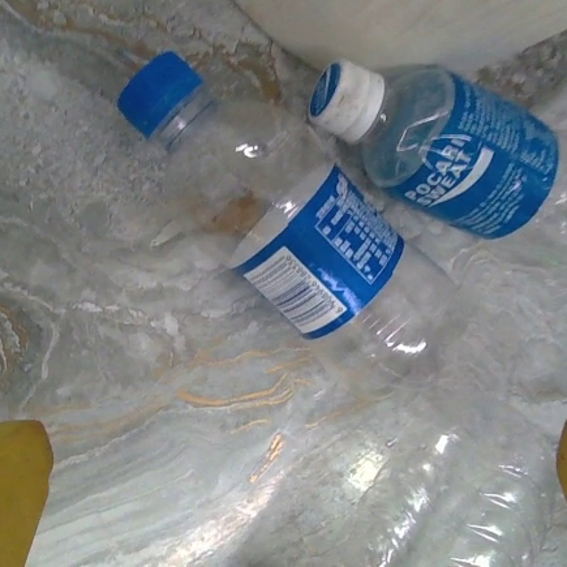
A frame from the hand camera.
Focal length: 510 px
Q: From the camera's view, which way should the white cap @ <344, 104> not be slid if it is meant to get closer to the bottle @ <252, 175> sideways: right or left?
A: Right
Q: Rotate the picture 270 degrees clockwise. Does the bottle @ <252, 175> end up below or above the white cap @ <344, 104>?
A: Below
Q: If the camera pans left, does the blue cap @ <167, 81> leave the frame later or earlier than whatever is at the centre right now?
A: Later
